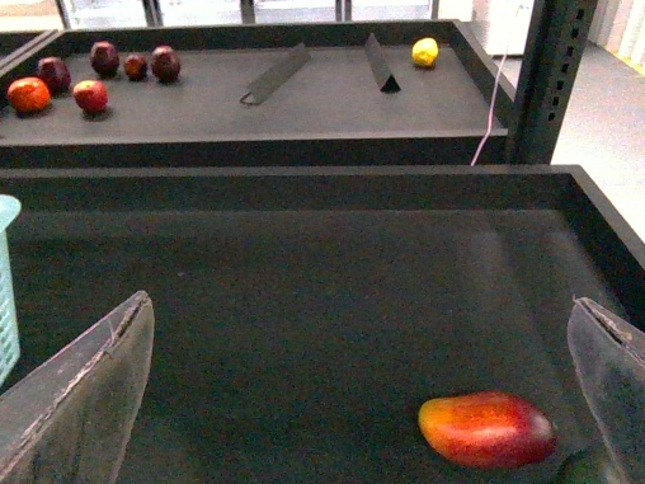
Numbering the items starting from the image's left edge, which gets number 1, the fruit at [486, 428] or the apple at [92, 92]? -> the apple
Always grabbing the rightmost remaining item in view, which of the apple at [92, 92] or the fruit at [486, 428] gets picked second? -> the apple
